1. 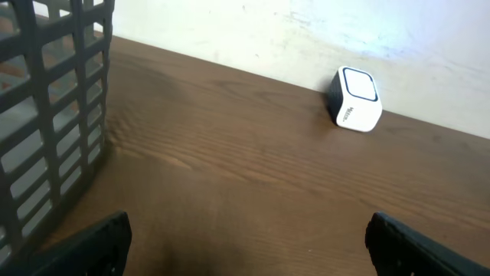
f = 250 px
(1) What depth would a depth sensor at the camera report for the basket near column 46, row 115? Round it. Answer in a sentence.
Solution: Measured from the camera, the basket near column 46, row 115 is 0.14m away.
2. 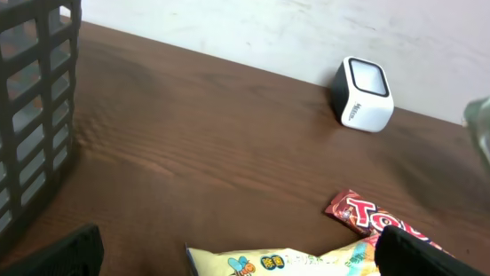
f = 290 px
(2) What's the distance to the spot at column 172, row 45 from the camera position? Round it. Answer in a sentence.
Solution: Seen from the camera, the spot at column 172, row 45 lies at a depth of 0.55m.
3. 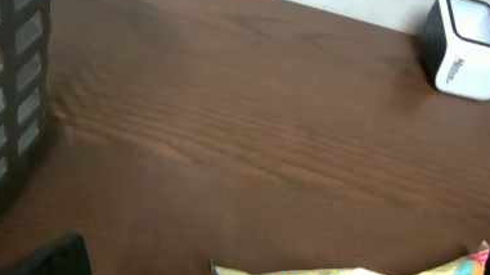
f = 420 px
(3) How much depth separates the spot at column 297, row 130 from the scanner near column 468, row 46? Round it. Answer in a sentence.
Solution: Seen from the camera, the scanner near column 468, row 46 lies further off than the spot at column 297, row 130 by about 0.07m.
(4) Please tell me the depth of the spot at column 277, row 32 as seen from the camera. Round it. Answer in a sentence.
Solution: From the lens, the spot at column 277, row 32 is about 0.49m away.
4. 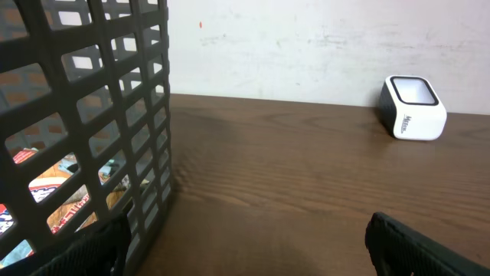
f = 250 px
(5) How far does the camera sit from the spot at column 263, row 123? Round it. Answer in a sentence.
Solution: From the lens, the spot at column 263, row 123 is about 0.50m away.
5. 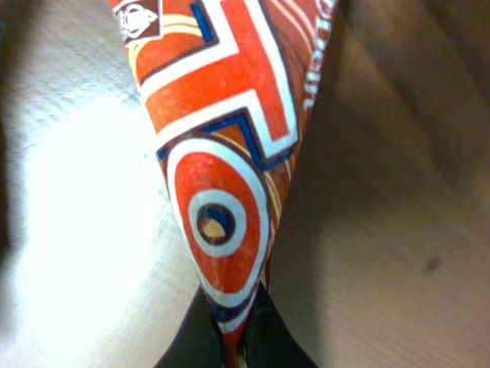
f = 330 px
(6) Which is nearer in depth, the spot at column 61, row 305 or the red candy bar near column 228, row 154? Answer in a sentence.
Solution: When the spot at column 61, row 305 and the red candy bar near column 228, row 154 are compared by distance to the camera, the closer is the red candy bar near column 228, row 154.
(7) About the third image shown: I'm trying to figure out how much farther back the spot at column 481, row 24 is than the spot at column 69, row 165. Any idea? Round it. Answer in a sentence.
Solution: The distance from the camera to the spot at column 481, row 24 exceeds that to the spot at column 69, row 165 by 0.18m.
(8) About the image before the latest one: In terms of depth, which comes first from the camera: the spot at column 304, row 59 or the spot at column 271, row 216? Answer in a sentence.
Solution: Comparing how far the spot at column 304, row 59 and the spot at column 271, row 216 are from the camera, the nearer is the spot at column 271, row 216.
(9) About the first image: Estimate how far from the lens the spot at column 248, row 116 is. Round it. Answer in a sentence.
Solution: From the lens, the spot at column 248, row 116 is about 0.44m away.
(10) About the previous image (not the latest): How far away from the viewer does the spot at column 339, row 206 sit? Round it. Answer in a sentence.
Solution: The spot at column 339, row 206 lies at roughly 0.32m from the camera.
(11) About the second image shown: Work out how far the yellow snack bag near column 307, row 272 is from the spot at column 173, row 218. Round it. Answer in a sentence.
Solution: The straight-line distance between the yellow snack bag near column 307, row 272 and the spot at column 173, row 218 is 0.13m.
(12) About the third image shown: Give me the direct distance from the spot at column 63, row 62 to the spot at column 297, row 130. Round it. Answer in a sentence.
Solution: The vector from the spot at column 63, row 62 to the spot at column 297, row 130 has a length of 0.21m.
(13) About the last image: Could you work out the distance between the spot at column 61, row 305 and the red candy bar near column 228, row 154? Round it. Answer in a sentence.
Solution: The actual distance between the spot at column 61, row 305 and the red candy bar near column 228, row 154 is close to 0.10m.
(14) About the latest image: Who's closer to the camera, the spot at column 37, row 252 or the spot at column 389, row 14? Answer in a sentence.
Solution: Depth-wise, of the spot at column 37, row 252 and the spot at column 389, row 14, the nearer is the spot at column 389, row 14.
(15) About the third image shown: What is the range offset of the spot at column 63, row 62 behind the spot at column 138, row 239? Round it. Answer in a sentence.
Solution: With the spot at column 138, row 239 set to zero depth, the spot at column 63, row 62 sits at 0.11m.
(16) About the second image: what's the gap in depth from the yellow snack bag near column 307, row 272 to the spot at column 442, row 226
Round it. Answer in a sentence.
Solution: How much farther the spot at column 442, row 226 is than the yellow snack bag near column 307, row 272 from the camera: 0.16m.
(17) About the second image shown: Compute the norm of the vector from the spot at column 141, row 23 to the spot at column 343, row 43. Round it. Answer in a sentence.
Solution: The straight-line distance between the spot at column 141, row 23 and the spot at column 343, row 43 is 0.39m.
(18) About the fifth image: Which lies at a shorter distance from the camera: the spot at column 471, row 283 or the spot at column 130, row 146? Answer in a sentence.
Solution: Between the spot at column 471, row 283 and the spot at column 130, row 146, the lens is nearest to the spot at column 130, row 146.
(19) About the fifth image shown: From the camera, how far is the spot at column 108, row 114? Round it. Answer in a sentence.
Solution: The camera is separated from the spot at column 108, row 114 by 0.09m.
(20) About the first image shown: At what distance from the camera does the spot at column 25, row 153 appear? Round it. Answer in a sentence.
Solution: The spot at column 25, row 153 sits 0.15m from the camera.
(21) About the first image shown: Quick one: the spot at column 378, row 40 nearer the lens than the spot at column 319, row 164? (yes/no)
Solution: no
